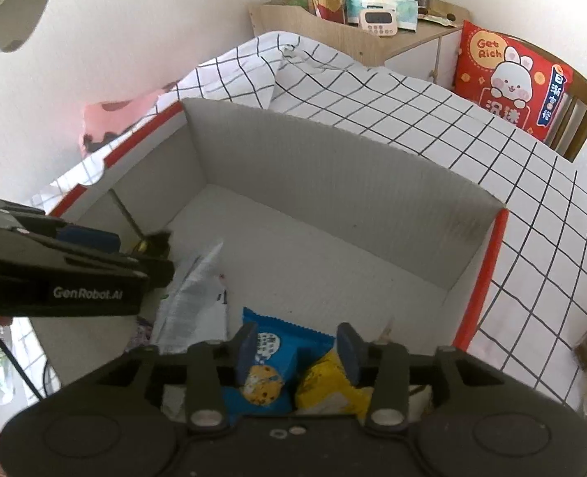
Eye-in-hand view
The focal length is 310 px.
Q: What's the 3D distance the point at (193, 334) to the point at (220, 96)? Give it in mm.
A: 320 millimeters
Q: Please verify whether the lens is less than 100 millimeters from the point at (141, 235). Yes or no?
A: no
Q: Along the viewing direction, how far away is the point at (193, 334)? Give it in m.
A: 0.202 meters
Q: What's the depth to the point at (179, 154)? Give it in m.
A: 0.268 meters
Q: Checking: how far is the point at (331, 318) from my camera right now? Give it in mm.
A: 206 millimeters
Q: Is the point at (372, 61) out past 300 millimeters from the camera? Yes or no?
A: yes
